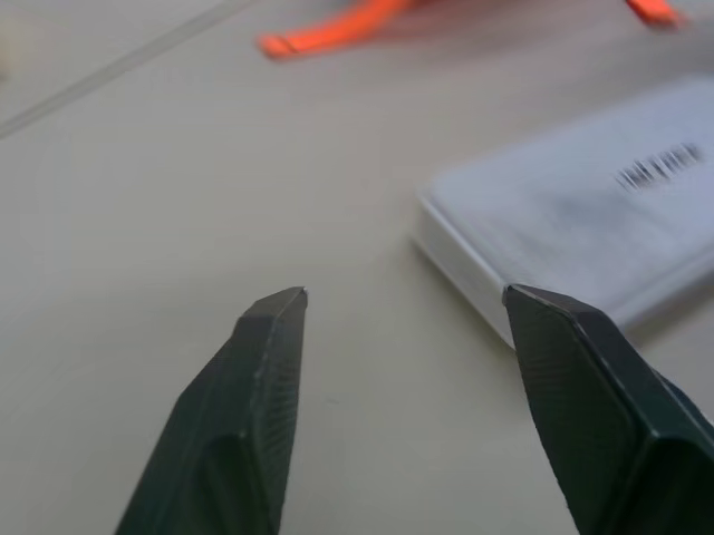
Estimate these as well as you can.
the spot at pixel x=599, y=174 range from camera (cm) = 15.9
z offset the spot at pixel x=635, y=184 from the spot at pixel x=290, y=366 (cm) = 7.8
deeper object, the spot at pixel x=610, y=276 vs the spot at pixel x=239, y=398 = spot at pixel x=610, y=276
